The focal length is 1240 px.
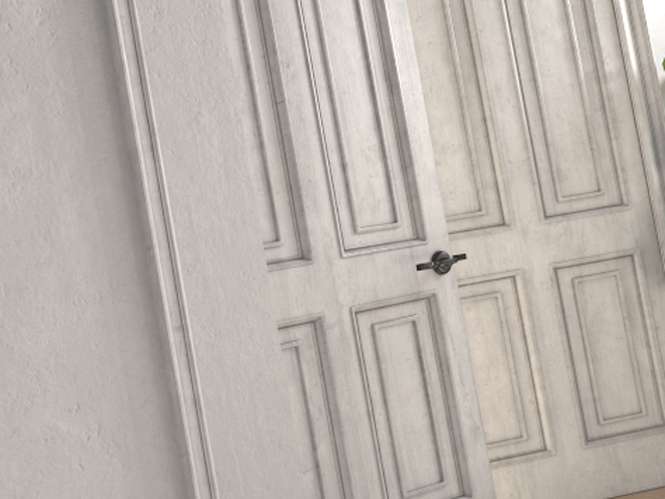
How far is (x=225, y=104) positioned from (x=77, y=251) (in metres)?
0.68

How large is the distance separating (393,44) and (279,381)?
1.23 metres

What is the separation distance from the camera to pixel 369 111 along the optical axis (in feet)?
13.5

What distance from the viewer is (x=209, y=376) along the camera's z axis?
356 cm

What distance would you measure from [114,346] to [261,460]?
1.91 ft

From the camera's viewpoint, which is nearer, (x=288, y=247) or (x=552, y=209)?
(x=288, y=247)

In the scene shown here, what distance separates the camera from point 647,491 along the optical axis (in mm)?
4837

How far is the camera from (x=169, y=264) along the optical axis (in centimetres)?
351

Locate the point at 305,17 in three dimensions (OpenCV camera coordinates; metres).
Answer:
(-0.09, -0.75, 3.98)

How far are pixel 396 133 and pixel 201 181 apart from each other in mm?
834

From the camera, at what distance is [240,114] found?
378 cm

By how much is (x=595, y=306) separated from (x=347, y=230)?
131 centimetres

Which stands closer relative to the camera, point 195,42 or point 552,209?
point 195,42

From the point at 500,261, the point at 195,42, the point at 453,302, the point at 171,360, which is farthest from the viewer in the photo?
the point at 500,261

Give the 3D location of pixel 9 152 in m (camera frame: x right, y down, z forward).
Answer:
(-0.86, -0.26, 3.24)

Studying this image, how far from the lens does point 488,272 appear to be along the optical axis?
4722 millimetres

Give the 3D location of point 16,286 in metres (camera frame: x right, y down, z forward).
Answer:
(-0.83, 0.10, 3.21)

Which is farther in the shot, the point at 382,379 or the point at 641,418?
the point at 641,418

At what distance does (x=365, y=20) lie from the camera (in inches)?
163

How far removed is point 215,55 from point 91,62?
1.39 ft

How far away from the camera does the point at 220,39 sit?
372 centimetres

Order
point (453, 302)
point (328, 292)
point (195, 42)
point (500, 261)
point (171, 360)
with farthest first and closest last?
point (500, 261) > point (453, 302) > point (328, 292) > point (195, 42) > point (171, 360)

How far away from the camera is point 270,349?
146 inches
